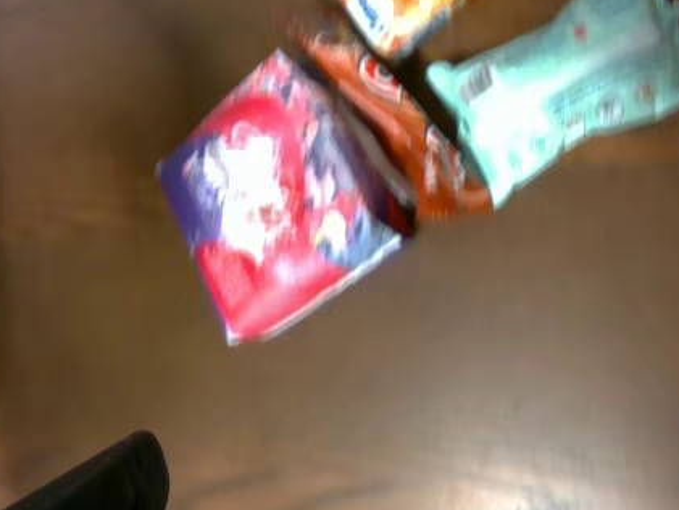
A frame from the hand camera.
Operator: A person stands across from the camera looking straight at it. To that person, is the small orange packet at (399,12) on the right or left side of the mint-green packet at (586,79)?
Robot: Right.
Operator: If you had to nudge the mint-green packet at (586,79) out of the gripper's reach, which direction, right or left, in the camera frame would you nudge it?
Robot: Right.
